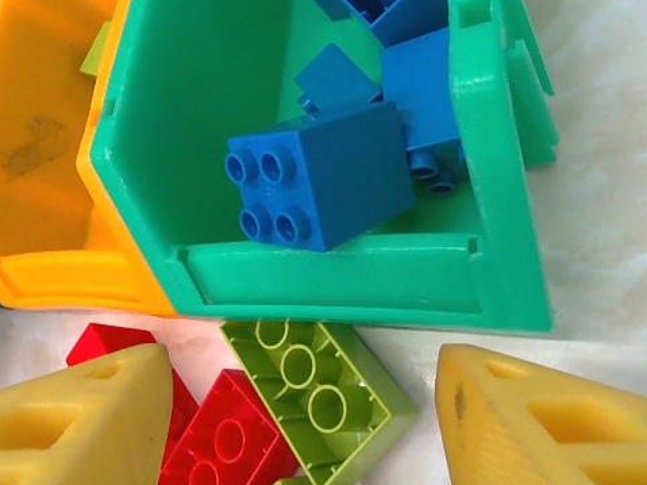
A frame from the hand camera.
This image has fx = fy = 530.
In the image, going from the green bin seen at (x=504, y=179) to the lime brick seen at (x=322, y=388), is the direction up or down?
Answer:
down
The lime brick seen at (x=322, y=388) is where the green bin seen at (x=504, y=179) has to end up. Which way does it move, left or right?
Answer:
left
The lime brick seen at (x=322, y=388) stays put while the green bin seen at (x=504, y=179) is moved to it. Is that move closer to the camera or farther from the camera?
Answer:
farther
